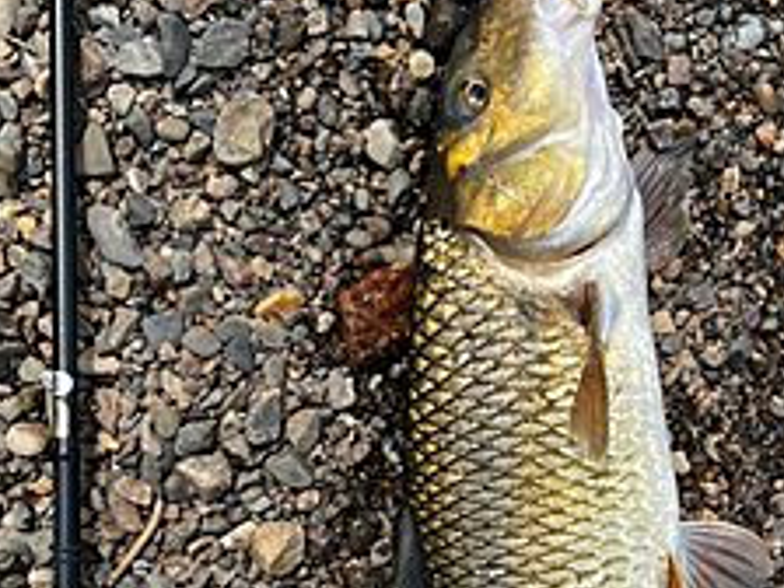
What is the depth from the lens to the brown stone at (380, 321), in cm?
57.5
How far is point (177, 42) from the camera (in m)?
0.569
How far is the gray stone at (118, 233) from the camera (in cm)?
56.9
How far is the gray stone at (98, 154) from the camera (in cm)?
56.7
